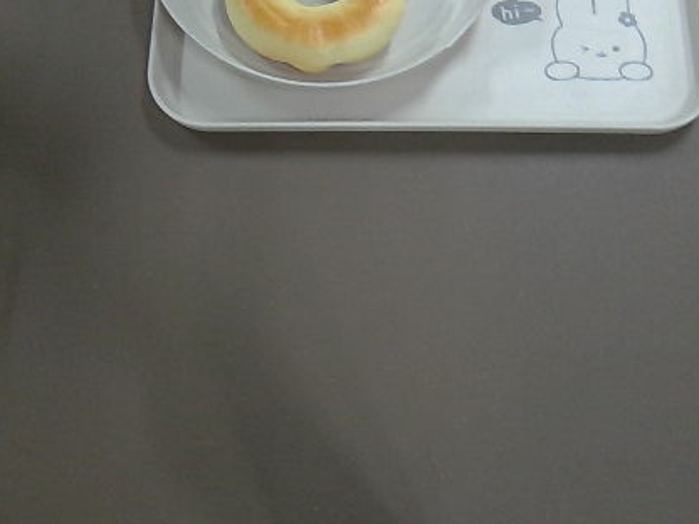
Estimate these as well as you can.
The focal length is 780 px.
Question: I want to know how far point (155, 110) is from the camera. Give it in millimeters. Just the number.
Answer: 430

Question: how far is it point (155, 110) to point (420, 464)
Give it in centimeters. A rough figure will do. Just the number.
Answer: 23

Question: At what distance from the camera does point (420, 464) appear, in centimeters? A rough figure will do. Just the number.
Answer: 37

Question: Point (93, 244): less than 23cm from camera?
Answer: No

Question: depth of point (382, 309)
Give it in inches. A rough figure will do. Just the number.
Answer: 16

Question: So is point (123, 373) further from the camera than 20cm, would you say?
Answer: Yes

